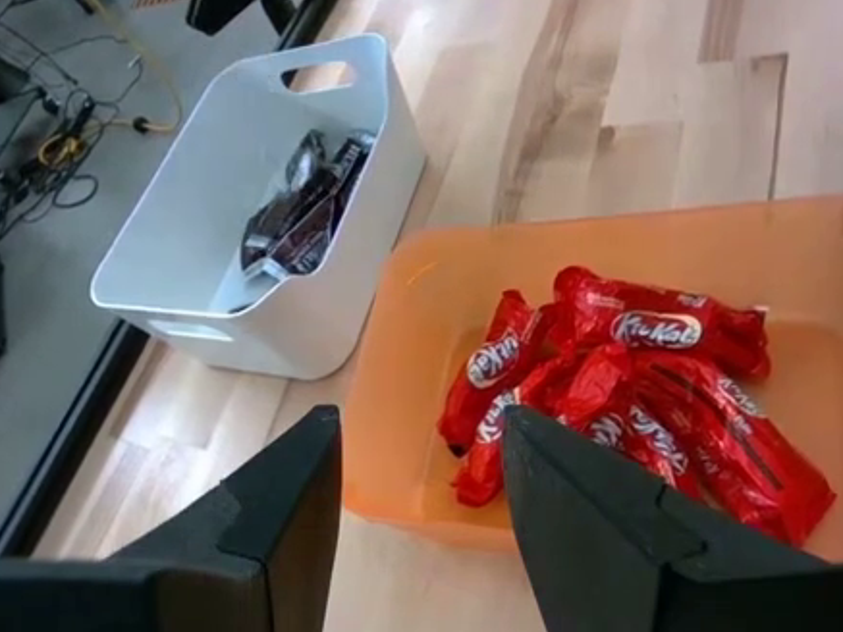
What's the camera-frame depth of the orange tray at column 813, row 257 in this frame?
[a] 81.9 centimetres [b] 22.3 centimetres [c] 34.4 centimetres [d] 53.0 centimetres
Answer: b
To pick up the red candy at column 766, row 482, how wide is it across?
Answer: 2.7 centimetres
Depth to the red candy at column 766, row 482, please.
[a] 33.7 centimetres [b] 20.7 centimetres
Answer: b
